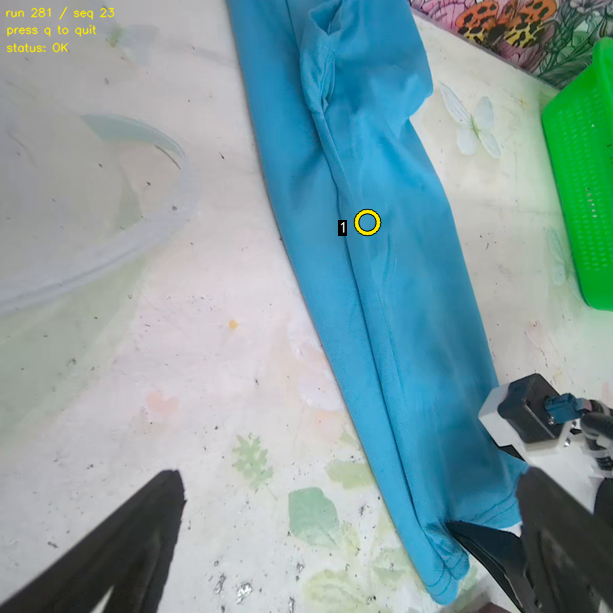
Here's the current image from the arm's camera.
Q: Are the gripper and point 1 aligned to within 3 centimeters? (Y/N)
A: Y
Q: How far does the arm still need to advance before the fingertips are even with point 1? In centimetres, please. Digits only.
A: 22.1
